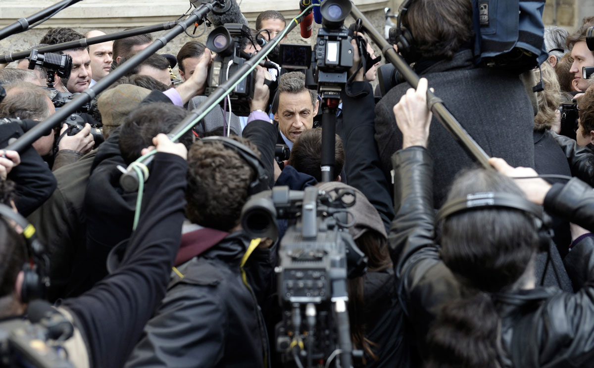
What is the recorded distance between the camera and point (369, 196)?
7.79 feet

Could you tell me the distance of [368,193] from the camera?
238 centimetres

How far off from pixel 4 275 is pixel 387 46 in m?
1.52

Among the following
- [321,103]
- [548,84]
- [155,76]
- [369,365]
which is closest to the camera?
[369,365]

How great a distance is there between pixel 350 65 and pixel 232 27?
0.58 m

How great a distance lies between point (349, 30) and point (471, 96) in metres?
0.54

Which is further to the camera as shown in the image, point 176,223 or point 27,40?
point 27,40

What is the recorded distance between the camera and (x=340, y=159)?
3152 mm

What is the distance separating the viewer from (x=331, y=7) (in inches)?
95.4

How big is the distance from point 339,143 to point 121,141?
4.27 ft

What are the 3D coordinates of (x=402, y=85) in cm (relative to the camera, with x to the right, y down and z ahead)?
(39, -36, 240)

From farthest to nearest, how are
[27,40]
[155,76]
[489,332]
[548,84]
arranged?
[27,40], [155,76], [548,84], [489,332]

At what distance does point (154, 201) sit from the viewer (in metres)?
1.83

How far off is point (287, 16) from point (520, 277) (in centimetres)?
644

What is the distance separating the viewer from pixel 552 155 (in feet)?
9.25

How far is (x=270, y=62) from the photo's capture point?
9.12 ft

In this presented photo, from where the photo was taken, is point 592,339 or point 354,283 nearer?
point 592,339

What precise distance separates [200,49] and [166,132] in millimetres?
2486

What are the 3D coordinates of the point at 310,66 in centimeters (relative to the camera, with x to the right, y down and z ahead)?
(6, -48, 264)

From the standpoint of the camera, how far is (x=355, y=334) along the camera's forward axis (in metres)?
2.05

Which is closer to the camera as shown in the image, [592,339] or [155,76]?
[592,339]

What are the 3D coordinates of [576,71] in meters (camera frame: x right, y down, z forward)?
(1.95, -0.78, 4.53)

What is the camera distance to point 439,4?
225 centimetres
